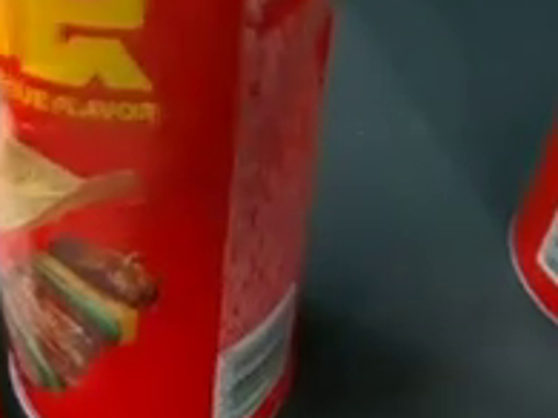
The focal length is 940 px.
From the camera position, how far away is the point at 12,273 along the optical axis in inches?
6.48

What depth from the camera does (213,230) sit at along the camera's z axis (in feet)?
0.49

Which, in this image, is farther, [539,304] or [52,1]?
[539,304]

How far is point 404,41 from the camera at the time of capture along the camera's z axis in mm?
316

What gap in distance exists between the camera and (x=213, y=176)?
14.0cm

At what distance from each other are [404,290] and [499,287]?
0.02 m

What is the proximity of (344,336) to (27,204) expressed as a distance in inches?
4.29

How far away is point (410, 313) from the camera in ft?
0.79

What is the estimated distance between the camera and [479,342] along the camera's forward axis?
0.24m

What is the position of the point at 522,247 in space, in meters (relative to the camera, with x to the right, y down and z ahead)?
(0.061, 0.010, 0.251)

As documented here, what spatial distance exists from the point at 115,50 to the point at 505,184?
0.583 feet

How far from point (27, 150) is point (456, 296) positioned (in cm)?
14.0

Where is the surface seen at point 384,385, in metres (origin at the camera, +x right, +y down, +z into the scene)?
(0.024, 0.041, 0.226)

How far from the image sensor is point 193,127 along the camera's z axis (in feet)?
0.43

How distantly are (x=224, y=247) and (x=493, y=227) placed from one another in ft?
0.42

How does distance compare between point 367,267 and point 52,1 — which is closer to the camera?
point 52,1

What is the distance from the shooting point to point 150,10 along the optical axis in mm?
115

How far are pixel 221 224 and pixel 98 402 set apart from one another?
0.06 m

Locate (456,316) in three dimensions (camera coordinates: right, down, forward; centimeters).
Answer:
(4.3, 2.7, 24.2)

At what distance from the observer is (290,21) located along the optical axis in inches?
5.04
